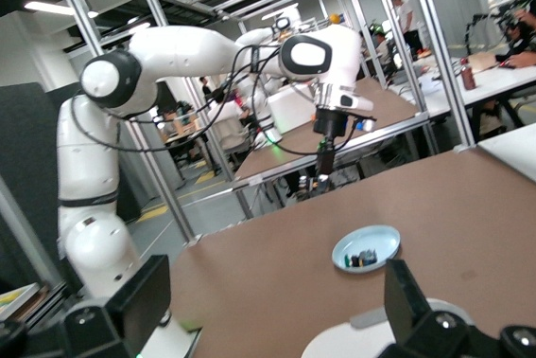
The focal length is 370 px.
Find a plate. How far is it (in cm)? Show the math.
Location: (381, 239)
Edge pixels: (332, 260), (399, 238)
Apparent size = √((399 - 332)² + (260 - 238)²) = 71 px
Actual size ≈ 18.3 cm
Distance from the camera = focal length · actual size / apparent size = 370 · 18.3 / 71 = 95.4 cm
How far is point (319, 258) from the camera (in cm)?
102.0
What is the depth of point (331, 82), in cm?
74.9
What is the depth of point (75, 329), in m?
0.100
